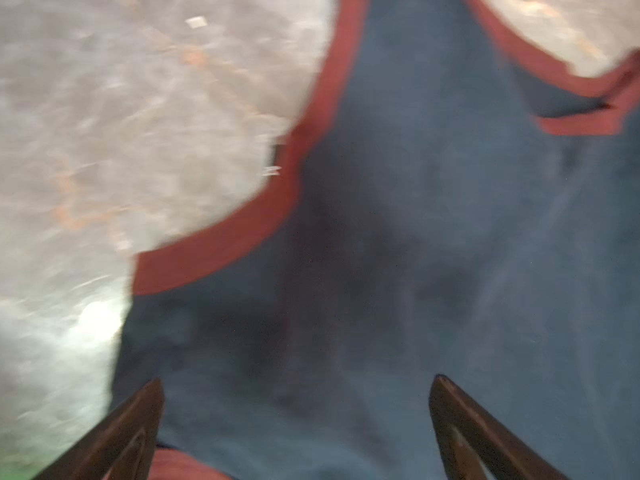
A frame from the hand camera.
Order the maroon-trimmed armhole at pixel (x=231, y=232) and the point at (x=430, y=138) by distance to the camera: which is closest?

maroon-trimmed armhole at pixel (x=231, y=232)

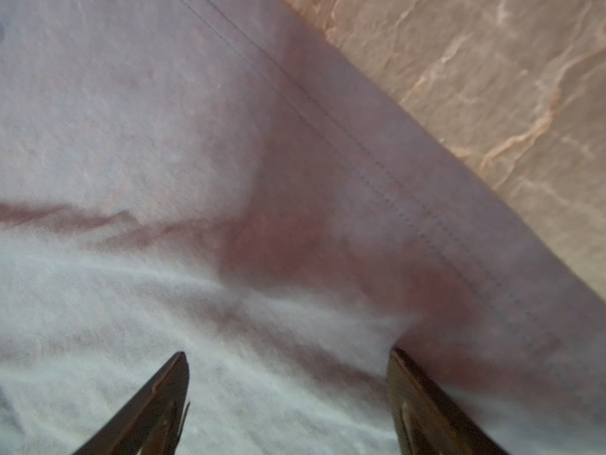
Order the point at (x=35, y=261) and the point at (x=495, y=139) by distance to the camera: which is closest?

point at (x=495, y=139)

